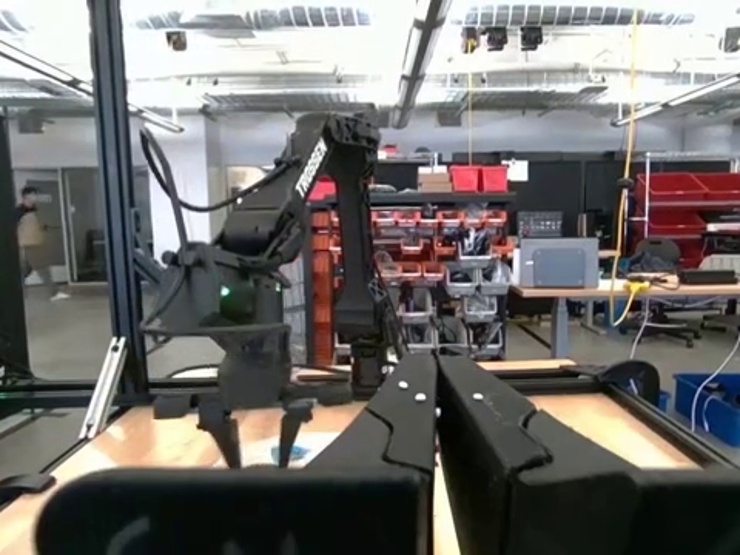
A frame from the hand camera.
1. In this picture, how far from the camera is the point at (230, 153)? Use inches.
195.5 inches
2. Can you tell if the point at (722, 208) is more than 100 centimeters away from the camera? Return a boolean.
true
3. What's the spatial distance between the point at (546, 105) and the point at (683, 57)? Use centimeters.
116.7 centimeters
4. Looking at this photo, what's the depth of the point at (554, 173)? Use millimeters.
3644 millimeters
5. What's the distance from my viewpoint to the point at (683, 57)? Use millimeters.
4195 millimeters
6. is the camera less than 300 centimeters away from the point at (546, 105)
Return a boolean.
false
